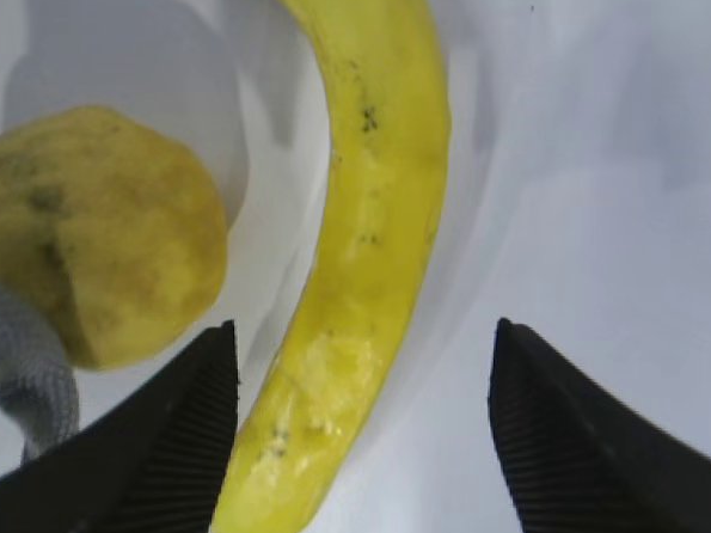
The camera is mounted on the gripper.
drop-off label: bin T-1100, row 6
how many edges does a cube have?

a cube has 12 edges.

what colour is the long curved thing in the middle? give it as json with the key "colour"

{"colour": "yellow"}

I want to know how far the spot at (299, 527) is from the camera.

19.0 centimetres.

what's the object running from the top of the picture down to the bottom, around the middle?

it's a banana, maybe a toy one.

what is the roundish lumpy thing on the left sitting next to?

it's next to the banana, on the banana's left side.

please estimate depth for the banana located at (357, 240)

16.4 centimetres.

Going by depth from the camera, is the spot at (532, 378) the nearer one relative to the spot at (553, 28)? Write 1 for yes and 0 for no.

1

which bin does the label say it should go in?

bin T-1100

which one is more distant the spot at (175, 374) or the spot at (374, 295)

The spot at (374, 295).

